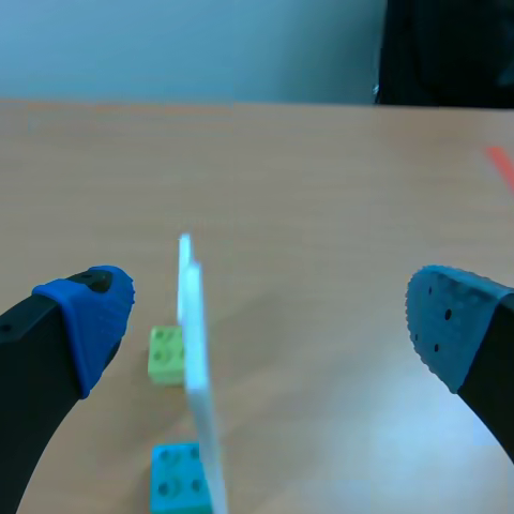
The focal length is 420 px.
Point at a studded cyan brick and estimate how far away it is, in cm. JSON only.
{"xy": [178, 484], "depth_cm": 21.6}
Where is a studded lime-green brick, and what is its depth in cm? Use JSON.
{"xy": [167, 352], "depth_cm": 27.5}
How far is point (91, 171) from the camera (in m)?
0.449
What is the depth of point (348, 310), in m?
0.312
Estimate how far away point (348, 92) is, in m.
0.878
